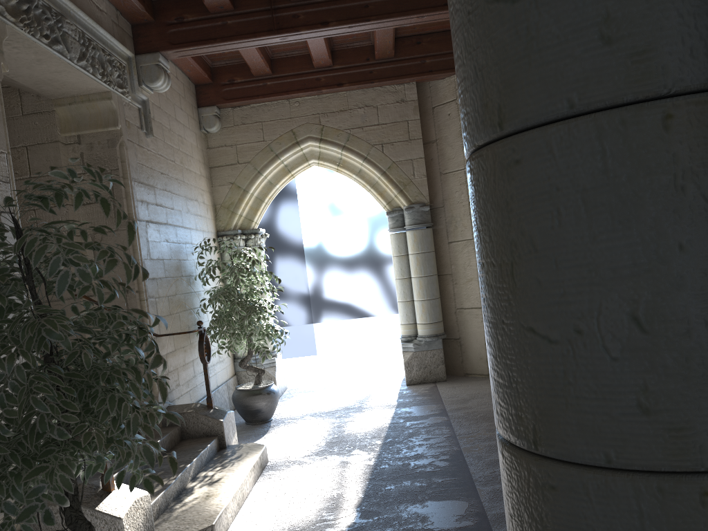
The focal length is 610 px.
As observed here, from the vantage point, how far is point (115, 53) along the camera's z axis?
160 inches

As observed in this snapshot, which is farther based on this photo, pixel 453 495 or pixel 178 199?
pixel 178 199

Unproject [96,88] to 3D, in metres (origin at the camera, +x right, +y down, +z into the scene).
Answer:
(-1.63, -1.30, 3.87)

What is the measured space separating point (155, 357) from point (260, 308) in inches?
123

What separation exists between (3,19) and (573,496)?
3.29 meters

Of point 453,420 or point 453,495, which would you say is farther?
point 453,420

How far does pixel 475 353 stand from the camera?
6.06m

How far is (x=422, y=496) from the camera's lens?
10.4 feet

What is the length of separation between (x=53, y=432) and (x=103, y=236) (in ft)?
9.01

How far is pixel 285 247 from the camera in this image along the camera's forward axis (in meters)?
7.96

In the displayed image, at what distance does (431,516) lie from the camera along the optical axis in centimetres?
290

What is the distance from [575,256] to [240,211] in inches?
234

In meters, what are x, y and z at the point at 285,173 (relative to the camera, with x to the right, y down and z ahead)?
(-0.69, -1.22, 6.20)

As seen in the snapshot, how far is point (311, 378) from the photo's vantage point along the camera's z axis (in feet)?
23.5

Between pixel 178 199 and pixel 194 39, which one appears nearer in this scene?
pixel 194 39

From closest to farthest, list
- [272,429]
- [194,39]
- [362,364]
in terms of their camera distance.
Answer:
[194,39] < [272,429] < [362,364]

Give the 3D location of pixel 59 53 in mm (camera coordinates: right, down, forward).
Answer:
(-1587, -1297, 3303)

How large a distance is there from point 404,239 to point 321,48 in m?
1.95

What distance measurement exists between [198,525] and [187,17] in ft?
11.4

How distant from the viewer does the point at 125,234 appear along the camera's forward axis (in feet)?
13.4

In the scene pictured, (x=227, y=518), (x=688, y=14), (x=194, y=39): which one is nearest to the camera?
(x=688, y=14)

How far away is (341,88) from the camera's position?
586cm

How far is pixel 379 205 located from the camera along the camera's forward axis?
7.87 m
